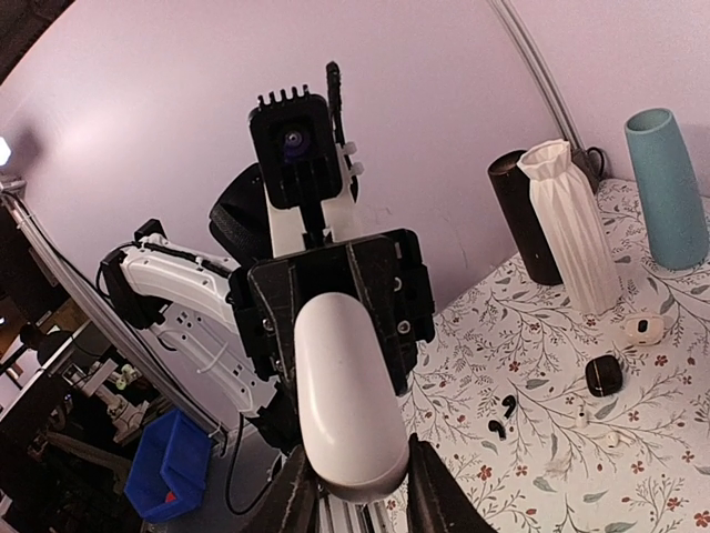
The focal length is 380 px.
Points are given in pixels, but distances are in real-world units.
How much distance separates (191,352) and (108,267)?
0.159 meters

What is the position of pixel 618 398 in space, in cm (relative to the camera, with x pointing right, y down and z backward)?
(29.9, 15.3, -34.3)

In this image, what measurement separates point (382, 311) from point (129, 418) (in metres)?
1.393

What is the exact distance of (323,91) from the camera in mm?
619

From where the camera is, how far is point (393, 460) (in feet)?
0.242

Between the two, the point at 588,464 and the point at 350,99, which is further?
the point at 350,99

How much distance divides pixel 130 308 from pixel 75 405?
1.274 meters

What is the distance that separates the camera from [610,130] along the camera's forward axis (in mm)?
599

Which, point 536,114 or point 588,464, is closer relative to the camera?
point 588,464

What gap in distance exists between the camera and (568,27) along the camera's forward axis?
51.4 cm

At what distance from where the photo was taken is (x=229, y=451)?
2.349ft

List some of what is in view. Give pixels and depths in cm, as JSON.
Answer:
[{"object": "small white case", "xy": [640, 327], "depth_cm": 36.9}, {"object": "teal vase", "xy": [666, 189], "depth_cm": 35.3}]

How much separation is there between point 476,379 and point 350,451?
49.1 centimetres

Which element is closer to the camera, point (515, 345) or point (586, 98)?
point (515, 345)

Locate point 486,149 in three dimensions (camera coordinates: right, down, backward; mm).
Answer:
(260, -230, -706)

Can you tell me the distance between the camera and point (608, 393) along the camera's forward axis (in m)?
0.350

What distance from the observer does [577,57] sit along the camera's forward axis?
1.806ft

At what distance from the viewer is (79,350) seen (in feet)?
2.255
